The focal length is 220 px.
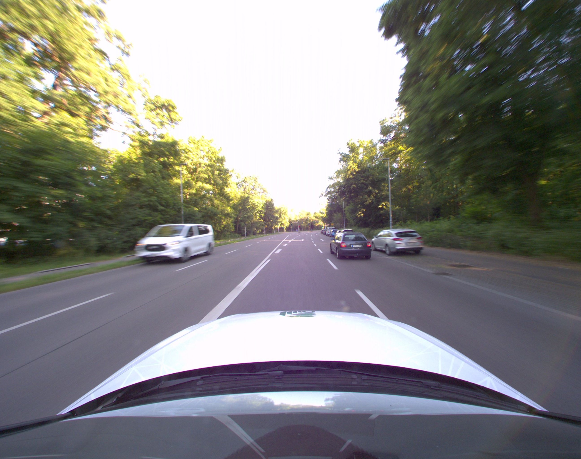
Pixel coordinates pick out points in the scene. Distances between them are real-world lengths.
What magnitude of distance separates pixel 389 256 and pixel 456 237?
5.51 meters

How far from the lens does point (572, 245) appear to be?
25.9 ft

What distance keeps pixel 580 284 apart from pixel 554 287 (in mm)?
771

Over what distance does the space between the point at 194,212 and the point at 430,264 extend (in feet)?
69.6

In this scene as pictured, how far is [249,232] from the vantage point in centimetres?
5636

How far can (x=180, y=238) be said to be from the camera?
433 inches

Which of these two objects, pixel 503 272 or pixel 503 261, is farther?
pixel 503 261

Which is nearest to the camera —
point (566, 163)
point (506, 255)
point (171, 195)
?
point (506, 255)

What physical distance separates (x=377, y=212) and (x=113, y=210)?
2629cm

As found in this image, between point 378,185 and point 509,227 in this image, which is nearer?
point 509,227

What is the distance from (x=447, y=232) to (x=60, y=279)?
20.3 m

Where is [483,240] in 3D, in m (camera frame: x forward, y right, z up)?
(12.26, 10.66, -0.70)

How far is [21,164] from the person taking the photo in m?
9.89

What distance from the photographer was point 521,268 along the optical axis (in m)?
7.24

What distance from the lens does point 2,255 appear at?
10.9 meters

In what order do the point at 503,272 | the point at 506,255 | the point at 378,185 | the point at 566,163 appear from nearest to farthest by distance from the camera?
the point at 503,272 < the point at 506,255 < the point at 566,163 < the point at 378,185

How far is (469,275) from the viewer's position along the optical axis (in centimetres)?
680

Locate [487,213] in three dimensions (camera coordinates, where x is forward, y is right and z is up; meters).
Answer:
(14.50, 12.89, 0.94)

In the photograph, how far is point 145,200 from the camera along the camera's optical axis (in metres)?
18.1

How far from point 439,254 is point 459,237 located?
314 cm

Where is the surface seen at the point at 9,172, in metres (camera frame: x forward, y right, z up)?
(8.94, -11.74, 2.27)

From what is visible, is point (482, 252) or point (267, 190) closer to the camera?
point (482, 252)

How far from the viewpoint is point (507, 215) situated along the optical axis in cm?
1208
